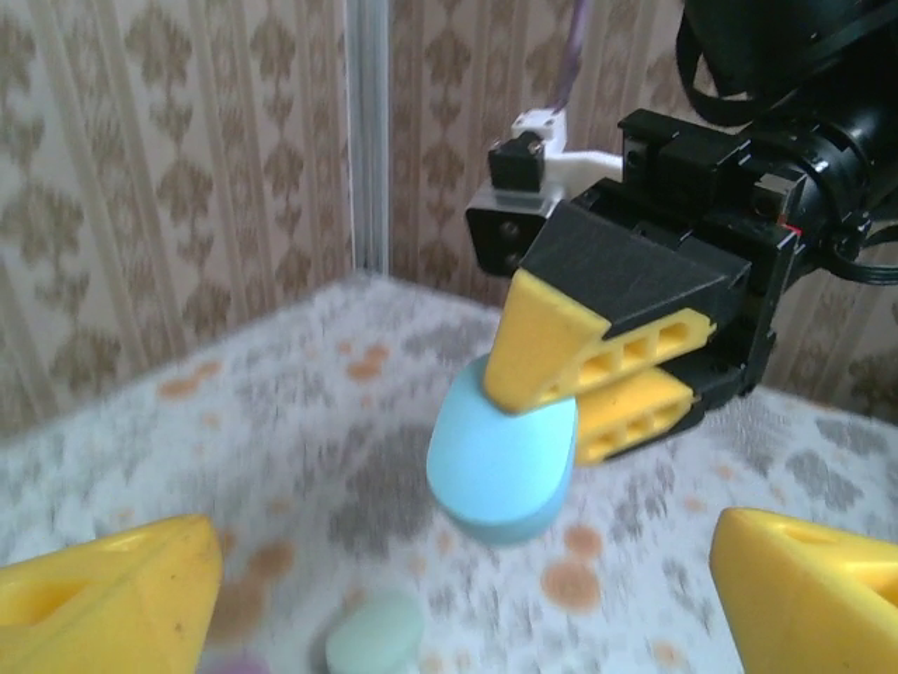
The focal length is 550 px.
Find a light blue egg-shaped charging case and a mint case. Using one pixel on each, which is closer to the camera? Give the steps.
Light blue egg-shaped charging case: at (501, 457), depth ≈ 14.9 cm
Mint case: at (375, 632), depth ≈ 30.4 cm
Compare the depths: 14.9 < 30.4
Closer: light blue egg-shaped charging case
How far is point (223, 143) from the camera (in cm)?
59.8
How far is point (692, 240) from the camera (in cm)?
16.0
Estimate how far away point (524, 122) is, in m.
0.235
